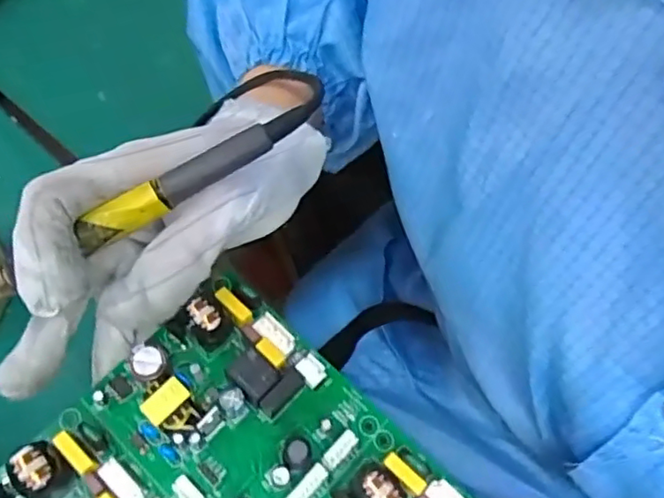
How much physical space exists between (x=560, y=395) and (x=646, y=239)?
0.278 ft

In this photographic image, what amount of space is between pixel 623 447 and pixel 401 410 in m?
0.20

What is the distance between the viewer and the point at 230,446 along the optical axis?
0.25 metres

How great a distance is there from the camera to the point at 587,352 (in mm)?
246

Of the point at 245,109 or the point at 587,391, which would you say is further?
the point at 245,109

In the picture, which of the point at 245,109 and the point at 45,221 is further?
the point at 245,109

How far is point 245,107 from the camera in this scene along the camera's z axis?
0.28 m

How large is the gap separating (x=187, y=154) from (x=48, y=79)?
0.28 meters

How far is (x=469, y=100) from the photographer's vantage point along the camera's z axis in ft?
0.82

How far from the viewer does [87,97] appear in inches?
17.70

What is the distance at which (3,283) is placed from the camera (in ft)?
0.75

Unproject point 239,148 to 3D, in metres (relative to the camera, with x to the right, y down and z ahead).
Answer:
(-0.036, -0.039, 0.236)

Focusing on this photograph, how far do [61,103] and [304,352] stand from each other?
308 millimetres

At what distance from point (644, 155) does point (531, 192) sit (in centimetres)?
4.2

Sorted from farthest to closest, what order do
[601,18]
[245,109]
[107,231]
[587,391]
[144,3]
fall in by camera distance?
[144,3] > [245,109] > [587,391] > [107,231] > [601,18]

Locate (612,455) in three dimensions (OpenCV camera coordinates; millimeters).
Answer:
(116, 85, 259)

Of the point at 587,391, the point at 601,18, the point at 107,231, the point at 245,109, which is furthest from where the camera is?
the point at 245,109

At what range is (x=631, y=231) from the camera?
0.22m

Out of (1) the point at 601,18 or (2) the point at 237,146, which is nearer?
(1) the point at 601,18

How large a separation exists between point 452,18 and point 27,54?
0.37 metres

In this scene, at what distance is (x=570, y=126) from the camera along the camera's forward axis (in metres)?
0.22

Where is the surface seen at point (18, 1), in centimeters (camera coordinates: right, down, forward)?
(-26.2, -20.6, 49.2)

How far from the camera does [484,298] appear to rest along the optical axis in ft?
0.92
